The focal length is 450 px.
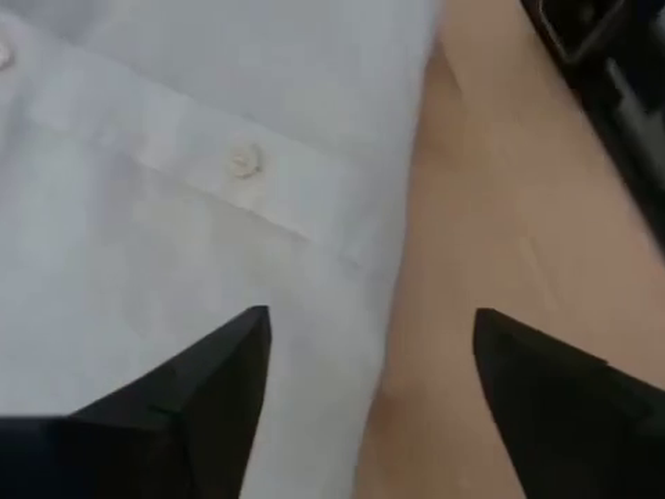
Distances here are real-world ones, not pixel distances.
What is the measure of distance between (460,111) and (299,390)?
0.155 m

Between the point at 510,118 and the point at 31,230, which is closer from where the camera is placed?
the point at 31,230

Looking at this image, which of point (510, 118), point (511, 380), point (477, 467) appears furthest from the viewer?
point (510, 118)

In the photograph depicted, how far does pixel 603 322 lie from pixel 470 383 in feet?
0.211

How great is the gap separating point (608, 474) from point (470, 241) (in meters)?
0.142

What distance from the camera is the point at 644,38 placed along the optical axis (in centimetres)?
19.5

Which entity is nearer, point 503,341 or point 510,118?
point 503,341

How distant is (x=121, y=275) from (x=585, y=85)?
238 mm

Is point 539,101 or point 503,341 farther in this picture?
point 539,101

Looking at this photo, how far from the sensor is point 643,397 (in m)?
0.064

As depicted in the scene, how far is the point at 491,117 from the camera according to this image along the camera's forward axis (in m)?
0.223

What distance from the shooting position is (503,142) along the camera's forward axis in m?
0.217

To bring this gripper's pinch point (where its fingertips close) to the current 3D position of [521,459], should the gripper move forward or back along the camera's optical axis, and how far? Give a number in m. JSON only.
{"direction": "back", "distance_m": 0.025}

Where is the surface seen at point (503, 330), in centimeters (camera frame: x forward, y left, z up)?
(9.1, -3.5, -1.7)

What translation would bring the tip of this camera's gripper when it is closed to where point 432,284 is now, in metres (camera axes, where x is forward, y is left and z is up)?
(0.081, -0.030, 0.005)

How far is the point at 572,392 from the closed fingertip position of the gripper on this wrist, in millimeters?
48

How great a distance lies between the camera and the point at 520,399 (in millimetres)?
84

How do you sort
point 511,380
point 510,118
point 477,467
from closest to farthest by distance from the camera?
1. point 511,380
2. point 477,467
3. point 510,118

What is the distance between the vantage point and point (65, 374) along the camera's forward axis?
0.563ft

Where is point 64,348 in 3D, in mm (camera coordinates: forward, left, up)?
(174, 104, -38)

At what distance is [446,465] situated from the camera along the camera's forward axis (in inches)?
6.46

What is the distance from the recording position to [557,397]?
72mm

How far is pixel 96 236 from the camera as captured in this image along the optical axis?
0.173 metres

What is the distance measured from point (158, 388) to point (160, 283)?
0.407 feet

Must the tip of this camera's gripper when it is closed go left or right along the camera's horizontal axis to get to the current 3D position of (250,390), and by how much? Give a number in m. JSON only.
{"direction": "left", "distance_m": 0.028}

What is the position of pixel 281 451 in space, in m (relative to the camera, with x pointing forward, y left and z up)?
(0.158, 0.018, -0.071)

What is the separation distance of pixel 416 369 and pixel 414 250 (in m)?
0.051
